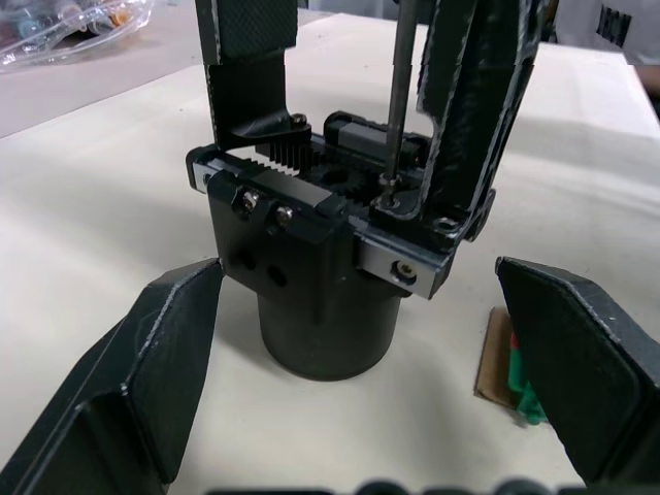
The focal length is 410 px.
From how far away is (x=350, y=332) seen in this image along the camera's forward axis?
0.365 ft

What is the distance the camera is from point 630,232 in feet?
0.668

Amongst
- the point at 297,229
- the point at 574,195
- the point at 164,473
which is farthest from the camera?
the point at 574,195

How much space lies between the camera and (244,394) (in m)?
0.124

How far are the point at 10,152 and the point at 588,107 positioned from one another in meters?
0.442

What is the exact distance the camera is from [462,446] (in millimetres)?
114

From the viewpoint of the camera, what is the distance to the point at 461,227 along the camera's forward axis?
0.081 meters

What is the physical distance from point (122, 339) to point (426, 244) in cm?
5.8

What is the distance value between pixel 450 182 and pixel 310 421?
81mm

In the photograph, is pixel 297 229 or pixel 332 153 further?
pixel 332 153

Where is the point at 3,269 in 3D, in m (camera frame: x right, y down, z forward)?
(-0.135, 0.010, 0.163)

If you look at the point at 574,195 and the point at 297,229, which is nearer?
the point at 297,229

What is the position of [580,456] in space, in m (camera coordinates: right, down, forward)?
(0.044, 0.037, 0.070)

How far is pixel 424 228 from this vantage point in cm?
8.2

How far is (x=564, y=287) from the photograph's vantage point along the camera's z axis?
0.075m

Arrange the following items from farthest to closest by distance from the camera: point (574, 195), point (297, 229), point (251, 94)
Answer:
1. point (574, 195)
2. point (251, 94)
3. point (297, 229)

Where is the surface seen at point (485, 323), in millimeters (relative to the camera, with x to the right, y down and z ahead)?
(59, 30, 152)

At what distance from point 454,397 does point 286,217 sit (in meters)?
0.082

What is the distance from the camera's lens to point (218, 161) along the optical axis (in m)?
0.111

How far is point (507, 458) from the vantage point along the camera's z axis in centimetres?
11.2

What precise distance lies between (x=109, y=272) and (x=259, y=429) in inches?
3.66

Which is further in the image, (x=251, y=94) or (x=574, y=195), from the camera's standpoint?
(x=574, y=195)
